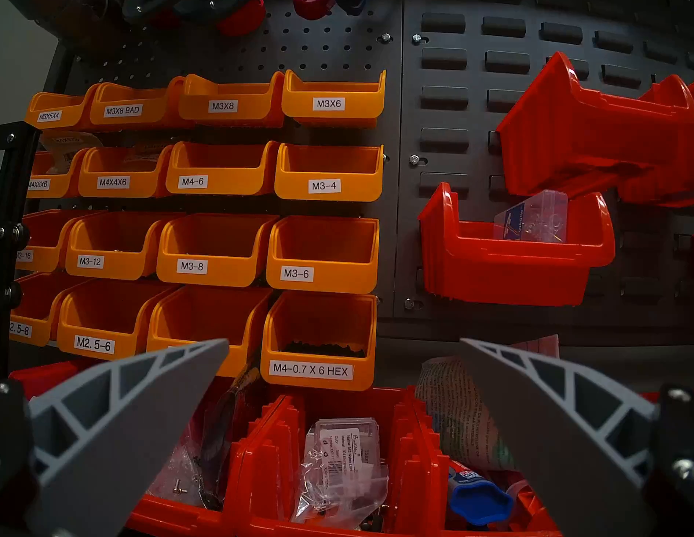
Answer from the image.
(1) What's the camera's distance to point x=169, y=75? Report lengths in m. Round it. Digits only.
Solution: 0.41
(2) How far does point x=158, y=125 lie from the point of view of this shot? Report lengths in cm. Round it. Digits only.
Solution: 33
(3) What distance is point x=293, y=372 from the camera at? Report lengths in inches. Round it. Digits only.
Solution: 11
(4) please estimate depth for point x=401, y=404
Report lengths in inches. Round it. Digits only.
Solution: 11
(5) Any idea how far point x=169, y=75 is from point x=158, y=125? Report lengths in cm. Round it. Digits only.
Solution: 13
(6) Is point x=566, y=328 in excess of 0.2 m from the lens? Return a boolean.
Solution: true
